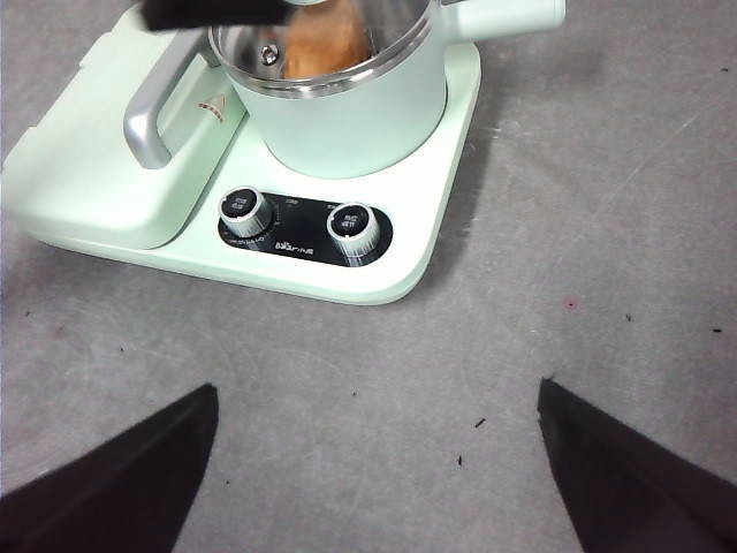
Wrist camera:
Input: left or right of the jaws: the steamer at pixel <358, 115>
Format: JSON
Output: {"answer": "left"}
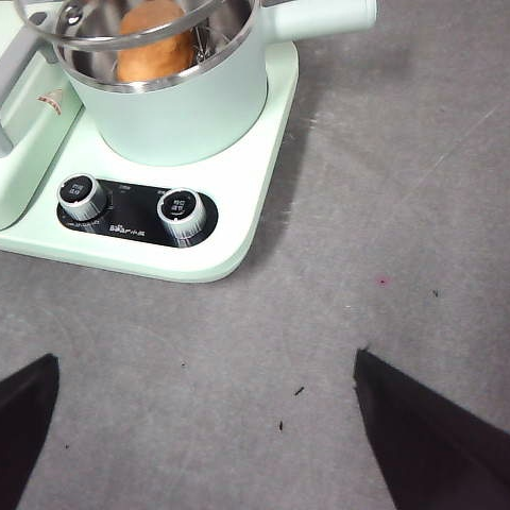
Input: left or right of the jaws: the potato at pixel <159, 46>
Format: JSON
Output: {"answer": "left"}
